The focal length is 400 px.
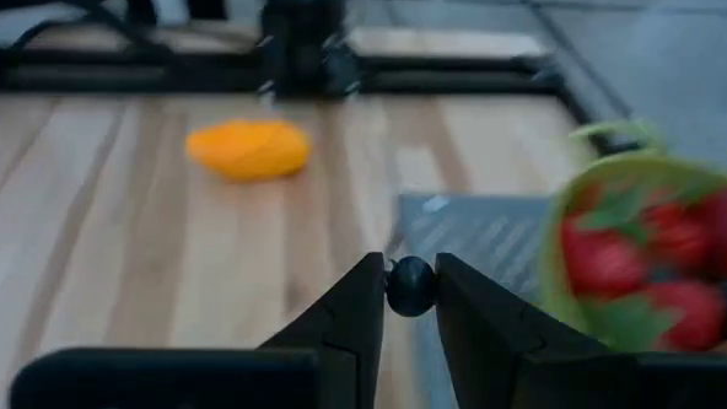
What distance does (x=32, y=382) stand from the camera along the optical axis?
1.49 inches

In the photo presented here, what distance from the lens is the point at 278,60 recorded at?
19.32 inches

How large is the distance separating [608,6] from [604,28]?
430mm

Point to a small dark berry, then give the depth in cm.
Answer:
[409,285], 10.1 cm

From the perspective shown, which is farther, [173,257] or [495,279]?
[173,257]

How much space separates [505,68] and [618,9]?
318.0 cm

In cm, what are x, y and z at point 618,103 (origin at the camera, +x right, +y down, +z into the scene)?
(138.8, -54.8, 212.5)

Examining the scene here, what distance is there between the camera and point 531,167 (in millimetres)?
476

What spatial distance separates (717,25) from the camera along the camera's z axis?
2.934 m

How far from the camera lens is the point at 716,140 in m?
2.005

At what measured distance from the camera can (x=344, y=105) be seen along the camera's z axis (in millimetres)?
517

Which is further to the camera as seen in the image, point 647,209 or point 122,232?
point 122,232

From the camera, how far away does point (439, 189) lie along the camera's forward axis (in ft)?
1.437

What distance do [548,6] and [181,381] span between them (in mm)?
3459

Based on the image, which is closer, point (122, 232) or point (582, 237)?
point (582, 237)

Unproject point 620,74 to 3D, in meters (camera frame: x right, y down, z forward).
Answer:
(1.540, -0.778, 2.331)

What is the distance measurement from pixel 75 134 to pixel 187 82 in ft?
0.438

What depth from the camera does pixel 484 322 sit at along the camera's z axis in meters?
0.070
